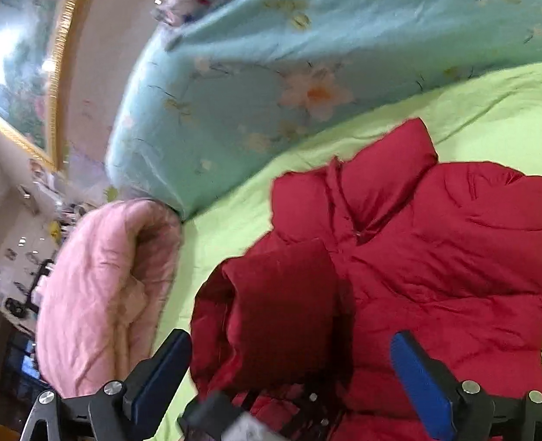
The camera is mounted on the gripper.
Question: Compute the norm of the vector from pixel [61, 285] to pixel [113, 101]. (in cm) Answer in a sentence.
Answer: Pixel [61, 285] and pixel [113, 101] are 63.2 centimetres apart.

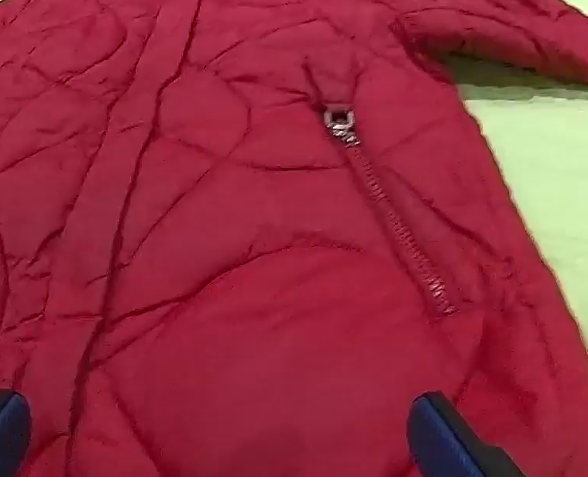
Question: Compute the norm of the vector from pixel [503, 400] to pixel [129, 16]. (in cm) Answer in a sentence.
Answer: Pixel [503, 400] and pixel [129, 16] are 44.4 centimetres apart.

